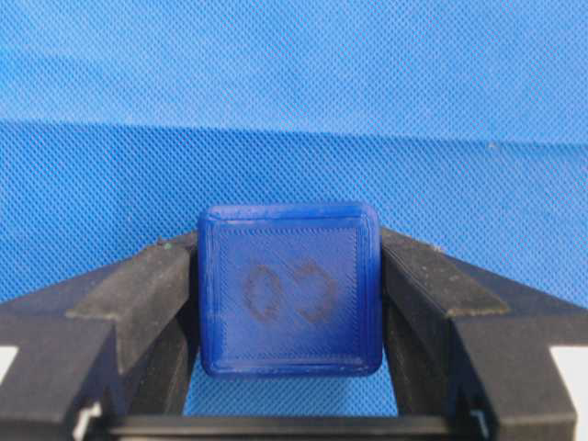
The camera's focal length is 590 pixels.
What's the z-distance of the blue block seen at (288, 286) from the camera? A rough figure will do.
0.13 meters
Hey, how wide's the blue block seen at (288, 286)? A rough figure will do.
0.04 meters
